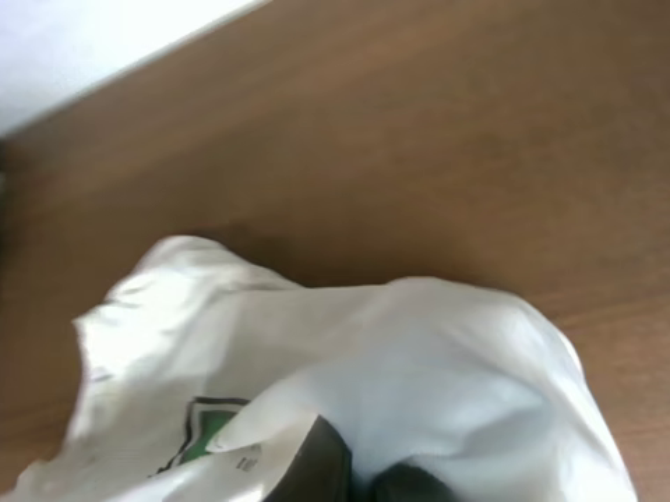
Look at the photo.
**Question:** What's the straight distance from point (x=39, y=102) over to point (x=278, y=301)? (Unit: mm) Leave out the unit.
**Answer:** 495

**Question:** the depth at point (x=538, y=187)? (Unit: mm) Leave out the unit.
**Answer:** 341

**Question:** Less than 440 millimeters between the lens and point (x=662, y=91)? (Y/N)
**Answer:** Y.

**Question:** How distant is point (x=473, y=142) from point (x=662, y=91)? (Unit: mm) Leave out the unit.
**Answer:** 139

